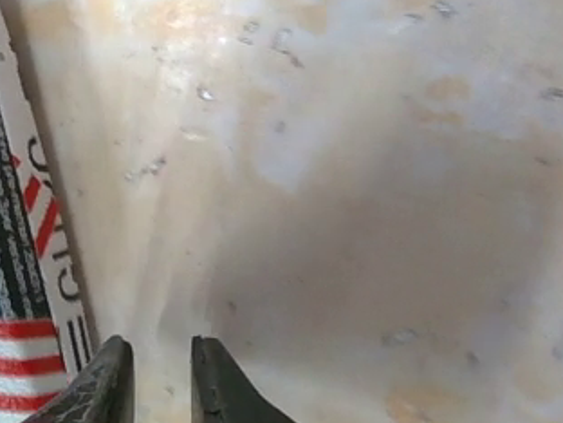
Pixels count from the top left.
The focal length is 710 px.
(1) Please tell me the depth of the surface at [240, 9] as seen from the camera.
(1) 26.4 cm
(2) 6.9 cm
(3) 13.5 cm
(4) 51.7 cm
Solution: 3
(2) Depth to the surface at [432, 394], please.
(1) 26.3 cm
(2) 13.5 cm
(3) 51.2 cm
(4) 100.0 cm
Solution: 2
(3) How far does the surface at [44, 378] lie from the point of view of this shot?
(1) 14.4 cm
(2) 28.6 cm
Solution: 1
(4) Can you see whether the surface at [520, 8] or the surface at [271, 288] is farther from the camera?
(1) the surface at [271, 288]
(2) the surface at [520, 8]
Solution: 1
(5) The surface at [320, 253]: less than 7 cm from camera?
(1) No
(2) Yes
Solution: 1
